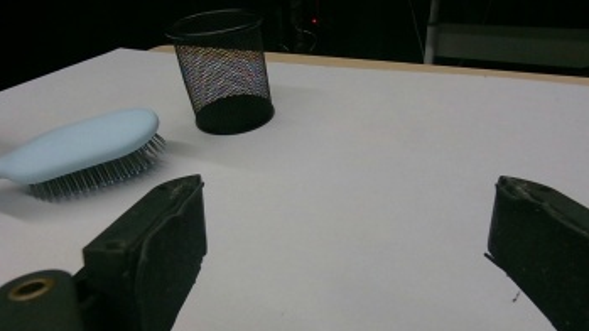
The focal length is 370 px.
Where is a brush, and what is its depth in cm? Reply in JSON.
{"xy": [100, 151], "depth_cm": 27.3}
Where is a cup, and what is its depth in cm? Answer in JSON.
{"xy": [215, 37], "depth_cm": 30.5}
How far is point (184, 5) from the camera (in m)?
1.442
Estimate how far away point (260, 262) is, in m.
0.224
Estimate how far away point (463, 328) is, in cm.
18.1
